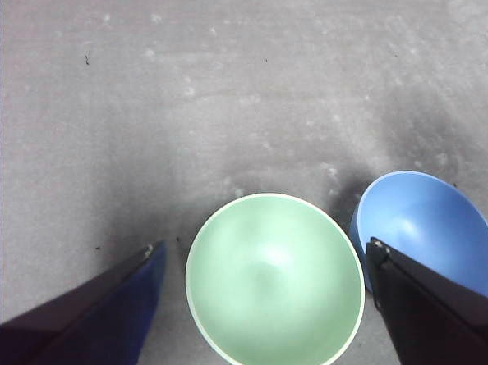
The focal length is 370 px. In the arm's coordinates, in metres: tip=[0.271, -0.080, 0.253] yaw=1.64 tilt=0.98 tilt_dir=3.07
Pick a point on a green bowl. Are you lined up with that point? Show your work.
Green bowl: at (275, 283)
Going straight down, the gripper lands at: (219, 346)
Gap right in the image ≈ 0.057 m
Gap up in the image ≈ 0.072 m
Image right, in the arm's axes = (cos(yaw), sin(yaw)) = (cos(1.64), sin(1.64)) = (-0.069, 0.998)
Image up, in the arm's axes = (-sin(yaw), cos(yaw)) = (-0.998, -0.069)
Move = gap right * image right + gap up * image up = 0.057 * (-0.069, 0.998) + 0.072 * (-0.998, -0.069) = (-0.076, 0.052) m
Goal = tip + move = (0.271, -0.080) + (-0.076, 0.052) = (0.195, -0.028) m
Length of the move = sqrt((-0.076)^2 + 0.052^2) = 0.092 m
Lined up (within 0.02 m)? 0.092 >= 0.02, so no
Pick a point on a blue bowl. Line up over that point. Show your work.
Blue bowl: at (430, 234)
Going straight down, the gripper lands at: (219, 346)
Gap right in the image ≈ 0.231 m
Gap up in the image ≈ 0.132 m
Image right, in the arm's axes = (cos(yaw), sin(yaw)) = (cos(1.64), sin(1.64)) = (-0.069, 0.998)
Image up, in the arm's axes = (-sin(yaw), cos(yaw)) = (-0.998, -0.069)
Move = gap right * image right + gap up * image up = 0.231 * (-0.069, 0.998) + 0.132 * (-0.998, -0.069) = (-0.148, 0.221) m
Goal = tip + move = (0.271, -0.080) + (-0.148, 0.221) = (0.123, 0.141) m
Length of the move = sqrt((-0.148)^2 + 0.221^2) = 0.266 m
Lined up before the move (within 0.02 m)? 0.266 >= 0.02, so no
